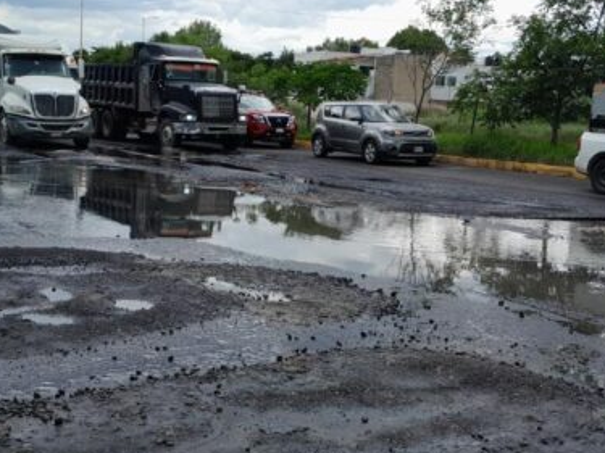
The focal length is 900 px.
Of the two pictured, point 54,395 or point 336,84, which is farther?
point 336,84

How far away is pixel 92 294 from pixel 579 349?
162 inches

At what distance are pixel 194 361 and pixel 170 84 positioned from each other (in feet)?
77.1

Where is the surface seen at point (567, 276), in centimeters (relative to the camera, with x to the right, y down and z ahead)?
(285, 54, 970)

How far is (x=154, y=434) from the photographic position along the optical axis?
4.79m

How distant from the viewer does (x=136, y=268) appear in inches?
358

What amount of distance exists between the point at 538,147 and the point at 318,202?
39.6 ft

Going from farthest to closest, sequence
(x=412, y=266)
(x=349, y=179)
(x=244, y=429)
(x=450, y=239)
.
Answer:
(x=349, y=179), (x=450, y=239), (x=412, y=266), (x=244, y=429)

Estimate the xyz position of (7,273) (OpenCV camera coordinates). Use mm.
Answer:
(-2862, 453, 8679)

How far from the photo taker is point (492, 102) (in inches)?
1041

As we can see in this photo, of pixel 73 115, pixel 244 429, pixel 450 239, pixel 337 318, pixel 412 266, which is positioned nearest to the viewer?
pixel 244 429

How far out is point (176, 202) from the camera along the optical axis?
48.4ft

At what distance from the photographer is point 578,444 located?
4.85m

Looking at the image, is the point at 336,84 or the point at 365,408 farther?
the point at 336,84

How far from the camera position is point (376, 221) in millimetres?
13412

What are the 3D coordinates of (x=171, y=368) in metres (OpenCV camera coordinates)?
(-0.87, 0.94, 5.94)

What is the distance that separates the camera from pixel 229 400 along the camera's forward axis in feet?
17.5

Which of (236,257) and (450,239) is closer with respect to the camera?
(236,257)

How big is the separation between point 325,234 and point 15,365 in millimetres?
6542

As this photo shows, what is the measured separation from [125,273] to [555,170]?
17.5 m

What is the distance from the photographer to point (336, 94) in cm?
3748

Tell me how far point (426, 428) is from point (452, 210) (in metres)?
10.2

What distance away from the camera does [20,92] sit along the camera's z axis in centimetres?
2637
